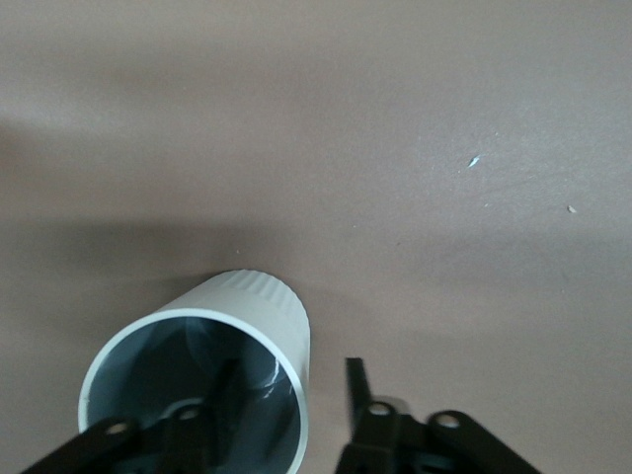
**Camera distance of point 533,164? (Unit: centimeters) Answer in JSON.**
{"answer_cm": 21.1}

**What is the distance between the camera and point 510,192? (Unit: centimeters) Answer in JSON.**
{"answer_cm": 21.2}

**Tell me how far into the scene point 24,224 sits, measured from the camera. (Unit: centimeters) Answer in JSON.**
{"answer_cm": 21.6}

**Compute the depth of point 99,168 in camera coordinates. (Unit: centimeters) Answer in JSON.**
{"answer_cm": 21.2}

